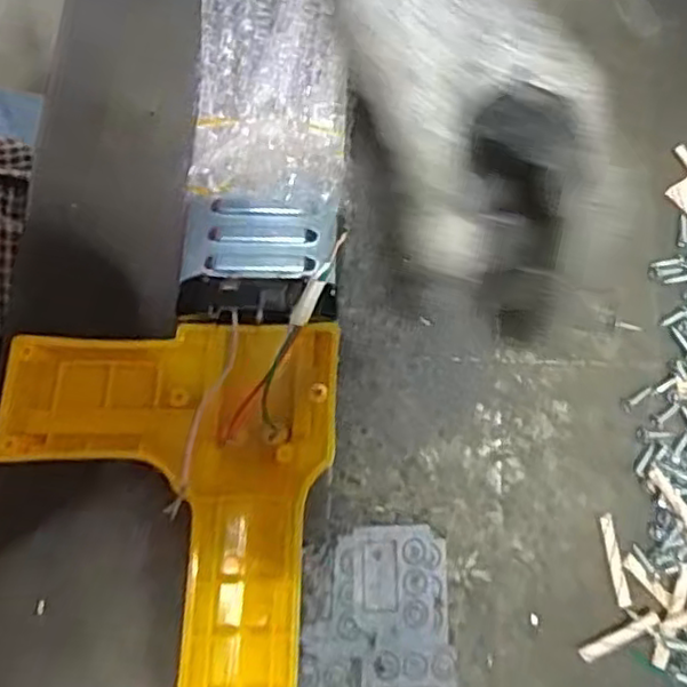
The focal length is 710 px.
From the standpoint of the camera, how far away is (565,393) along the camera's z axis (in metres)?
0.297

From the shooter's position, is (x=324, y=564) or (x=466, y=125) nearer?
(x=466, y=125)

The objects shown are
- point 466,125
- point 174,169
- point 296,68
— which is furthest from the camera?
point 174,169

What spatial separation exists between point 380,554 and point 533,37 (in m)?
0.200

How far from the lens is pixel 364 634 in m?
0.295

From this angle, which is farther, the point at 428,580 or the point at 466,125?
the point at 428,580

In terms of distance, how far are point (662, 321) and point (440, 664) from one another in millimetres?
155

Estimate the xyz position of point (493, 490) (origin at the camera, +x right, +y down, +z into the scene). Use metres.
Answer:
(0.061, 0.053, 0.297)

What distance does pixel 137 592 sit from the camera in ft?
0.984

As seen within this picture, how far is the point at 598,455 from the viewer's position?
295 mm

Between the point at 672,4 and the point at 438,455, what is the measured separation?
0.758 ft

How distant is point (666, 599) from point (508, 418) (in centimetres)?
8.5

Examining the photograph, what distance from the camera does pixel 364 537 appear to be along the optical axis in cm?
29.7

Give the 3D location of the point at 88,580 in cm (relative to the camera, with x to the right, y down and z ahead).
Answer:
(-9.0, 7.9, 30.0)

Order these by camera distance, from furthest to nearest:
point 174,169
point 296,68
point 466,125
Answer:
1. point 174,169
2. point 296,68
3. point 466,125

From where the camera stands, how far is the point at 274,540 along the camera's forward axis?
0.905 feet

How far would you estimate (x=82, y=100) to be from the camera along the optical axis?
0.996 feet

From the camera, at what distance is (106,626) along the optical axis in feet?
0.985

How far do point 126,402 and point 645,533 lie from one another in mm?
205

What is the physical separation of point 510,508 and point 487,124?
15.9cm

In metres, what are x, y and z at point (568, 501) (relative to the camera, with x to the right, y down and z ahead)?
(0.090, 0.057, 0.295)

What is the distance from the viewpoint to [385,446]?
29.9cm
